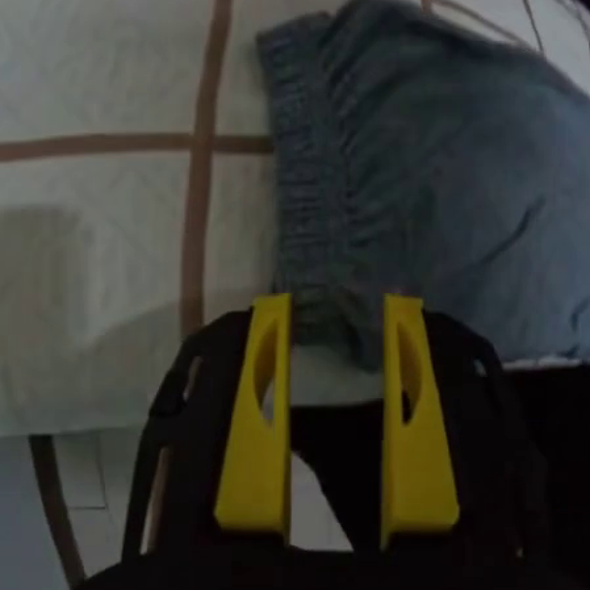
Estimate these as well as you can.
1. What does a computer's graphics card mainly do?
It processes and produces the images shown on the screen.
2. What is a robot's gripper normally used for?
It is used to grasp, hold and move objects.
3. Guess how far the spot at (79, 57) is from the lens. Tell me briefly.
7.0 in or so.
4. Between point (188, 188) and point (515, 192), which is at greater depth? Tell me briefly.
Farther: point (515, 192)
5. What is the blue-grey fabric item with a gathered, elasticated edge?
A piece of clothing, probably shorts or trousers
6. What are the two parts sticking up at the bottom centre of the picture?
They are the yellow jaws of a gripper.
